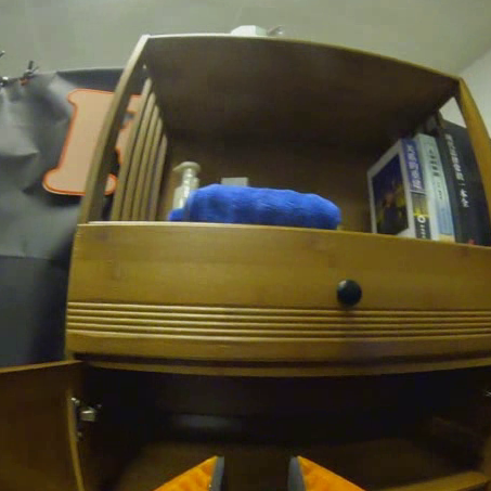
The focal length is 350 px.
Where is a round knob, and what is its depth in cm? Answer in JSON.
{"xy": [348, 289], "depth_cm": 31.3}
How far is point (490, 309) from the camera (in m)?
0.334
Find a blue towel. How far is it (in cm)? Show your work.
Pixel: (218, 203)
Endpoints: (186, 202), (339, 210)
Size in pixels = sqrt((339 - 186)^2 + (210 - 202)^2) = 153 px
Actual size ≈ 16.8 cm
Distance = focal length * actual size / size in pixels = 350 * 16.8 / 153 = 38.4 cm
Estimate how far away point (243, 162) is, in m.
0.724
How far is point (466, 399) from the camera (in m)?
0.432
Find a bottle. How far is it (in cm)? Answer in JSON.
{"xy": [189, 167], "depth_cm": 56.7}
